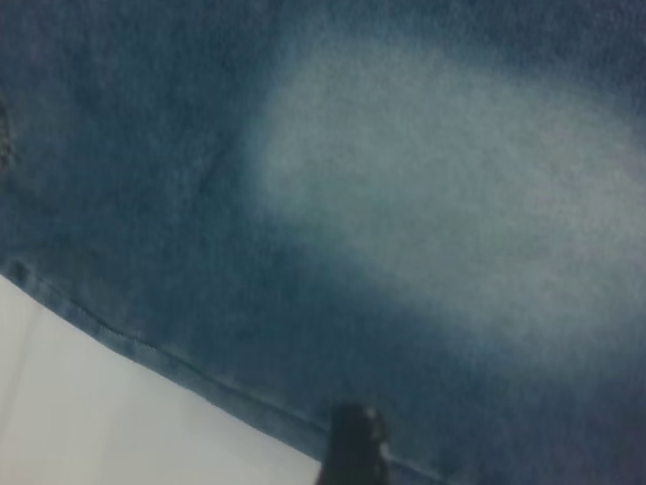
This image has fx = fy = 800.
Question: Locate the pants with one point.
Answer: 453,183

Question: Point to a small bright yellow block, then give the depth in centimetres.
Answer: I don't see the small bright yellow block anywhere in the frame.

